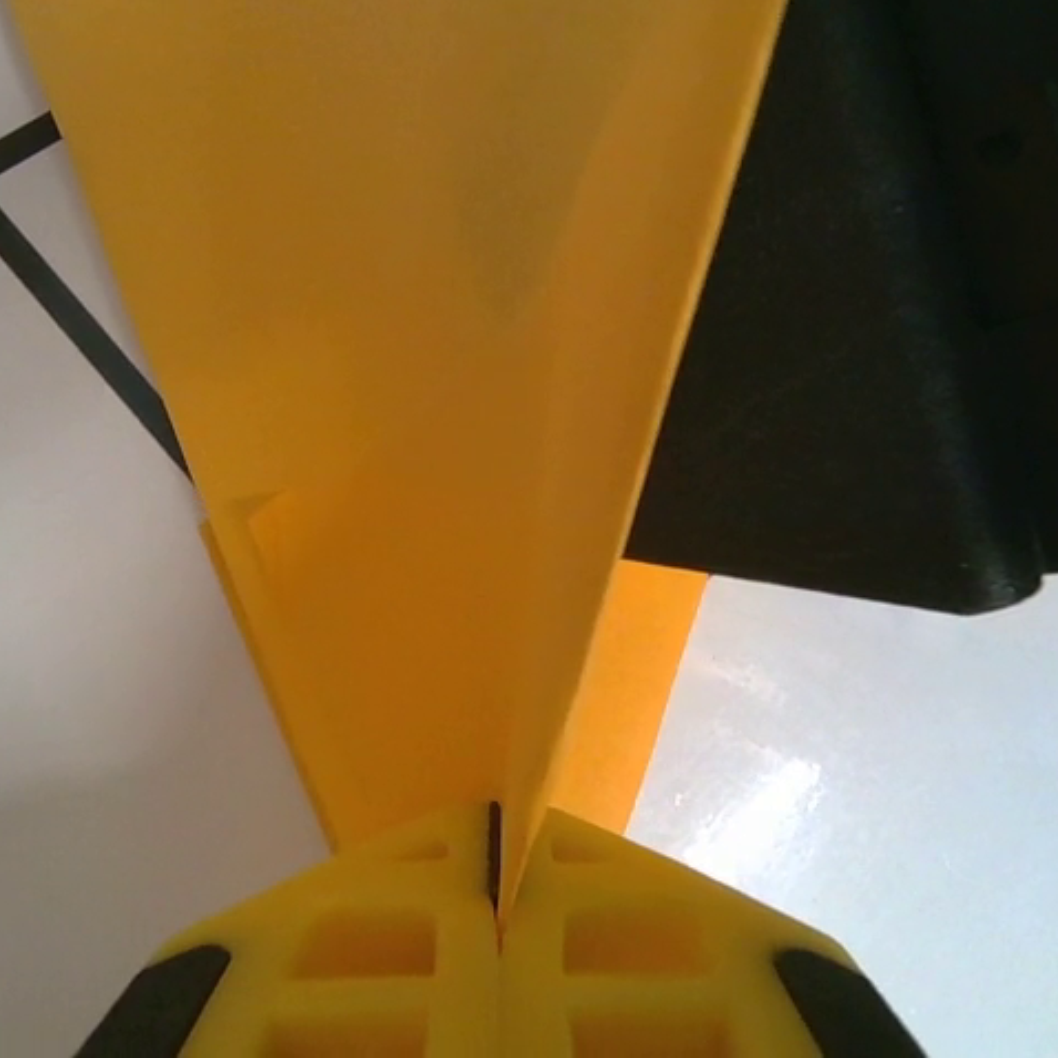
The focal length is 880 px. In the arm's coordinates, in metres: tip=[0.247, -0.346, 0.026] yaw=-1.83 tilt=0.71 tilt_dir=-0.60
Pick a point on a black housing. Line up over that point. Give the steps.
Black housing: pixel (893, 328)
Where the gripper would land: (461, 828)
Gap right in the picture ≈ 0.015 m
Gap up in the picture ≈ 0.040 m
Picture right, in the arm's axes = (cos(yaw), sin(yaw)) = (cos(-1.83), sin(-1.83)) = (-0.256, -0.967)
Picture up, in the arm's axes = (-sin(yaw), cos(yaw)) = (0.967, -0.256)
Move = gap right × picture right + gap up × picture up = 0.015 × (-0.256, -0.967) + 0.040 × (0.967, -0.256) = (0.035, -0.025) m
Target = tip + move = (0.247, -0.346) + (0.035, -0.025) = (0.282, -0.371) m
Length of the move = √(0.035² + (-0.025)²) = 0.043 m
Already lined up (within 0.02 m)? 0.043 ≥ 0.02, so no
